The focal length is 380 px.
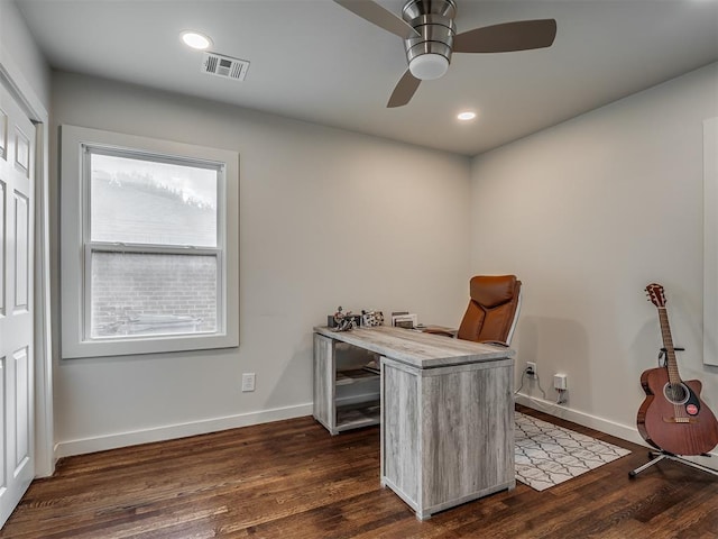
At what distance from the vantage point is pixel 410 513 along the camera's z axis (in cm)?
186

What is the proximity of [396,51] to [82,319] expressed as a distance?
2.62m

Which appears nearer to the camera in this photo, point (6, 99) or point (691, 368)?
point (6, 99)

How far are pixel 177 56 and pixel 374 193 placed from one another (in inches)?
73.2

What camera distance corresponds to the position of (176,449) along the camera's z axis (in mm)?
2580

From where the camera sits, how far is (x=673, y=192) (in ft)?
8.25

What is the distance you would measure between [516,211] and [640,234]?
1102 mm

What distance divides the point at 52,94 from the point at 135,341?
1680 millimetres

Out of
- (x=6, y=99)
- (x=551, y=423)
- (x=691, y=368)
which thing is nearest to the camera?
(x=6, y=99)

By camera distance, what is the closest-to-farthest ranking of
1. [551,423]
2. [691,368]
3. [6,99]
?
[6,99]
[691,368]
[551,423]

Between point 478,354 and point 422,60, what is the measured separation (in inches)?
57.0

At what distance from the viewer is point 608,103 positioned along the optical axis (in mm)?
2881

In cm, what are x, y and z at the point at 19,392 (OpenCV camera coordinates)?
(-174, 63, 195)

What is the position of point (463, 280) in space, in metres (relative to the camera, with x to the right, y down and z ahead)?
(1.13, 0.11, 4.10)

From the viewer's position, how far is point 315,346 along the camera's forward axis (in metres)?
3.18

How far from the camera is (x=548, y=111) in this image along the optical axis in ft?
9.89

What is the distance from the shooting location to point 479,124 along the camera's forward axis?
326 centimetres

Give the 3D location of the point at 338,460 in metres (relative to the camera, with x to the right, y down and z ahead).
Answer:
(-0.13, 1.22, 2.42)

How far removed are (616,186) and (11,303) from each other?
3.82m

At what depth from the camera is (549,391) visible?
3287 mm

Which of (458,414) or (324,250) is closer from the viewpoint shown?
(458,414)

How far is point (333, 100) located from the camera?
2852 mm
